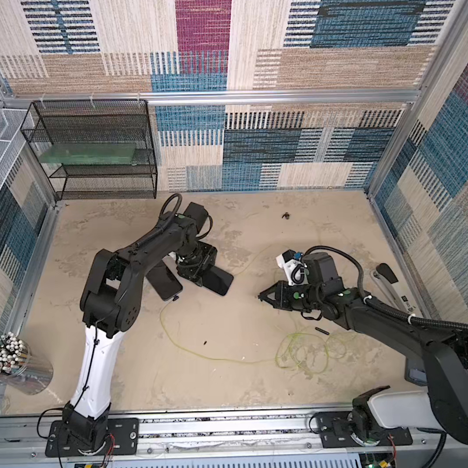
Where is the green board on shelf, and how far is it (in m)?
(50, 153), 1.048 m
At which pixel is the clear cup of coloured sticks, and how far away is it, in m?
(7, 356), 0.684 m
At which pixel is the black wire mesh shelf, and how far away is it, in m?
(94, 149), 1.078 m
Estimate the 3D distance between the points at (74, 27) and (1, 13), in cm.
16.6
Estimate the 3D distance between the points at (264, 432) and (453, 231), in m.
0.701
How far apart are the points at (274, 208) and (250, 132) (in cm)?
28.2
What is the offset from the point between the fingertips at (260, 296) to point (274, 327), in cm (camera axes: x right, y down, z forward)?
4.6, 9.4, 3.1
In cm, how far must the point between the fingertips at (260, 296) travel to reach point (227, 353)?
17.1
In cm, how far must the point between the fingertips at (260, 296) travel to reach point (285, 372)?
19.7
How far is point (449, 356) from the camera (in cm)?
44.3
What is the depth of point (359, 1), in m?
0.788
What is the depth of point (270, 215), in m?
1.175
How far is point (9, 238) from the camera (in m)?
1.005
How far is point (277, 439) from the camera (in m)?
0.750
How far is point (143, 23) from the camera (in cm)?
81.7
